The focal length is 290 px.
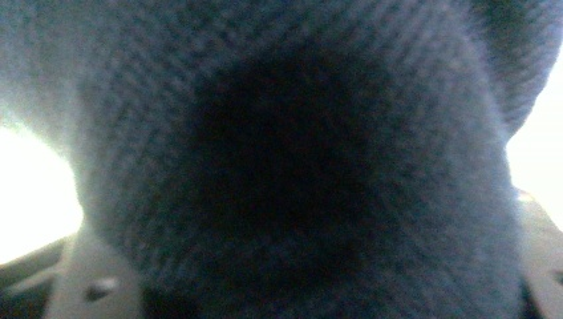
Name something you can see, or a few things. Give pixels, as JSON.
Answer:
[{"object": "dark cloth", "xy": [286, 165]}]

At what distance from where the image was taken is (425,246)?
4.9cm
